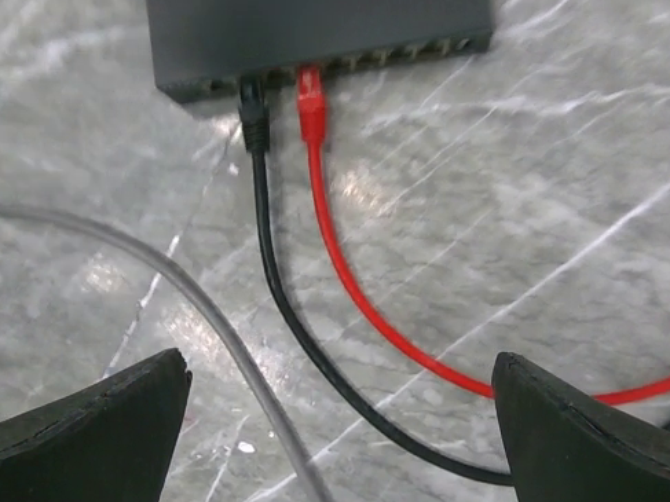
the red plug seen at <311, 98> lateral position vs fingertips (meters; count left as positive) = 0.017
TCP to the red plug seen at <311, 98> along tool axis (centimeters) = 15.3
